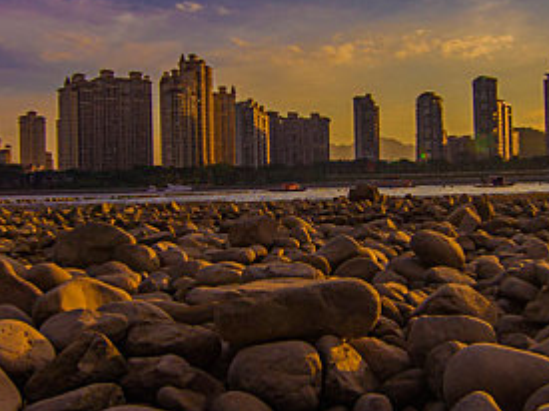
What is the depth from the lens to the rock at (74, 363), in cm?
235.5
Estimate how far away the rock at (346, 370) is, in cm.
243.2
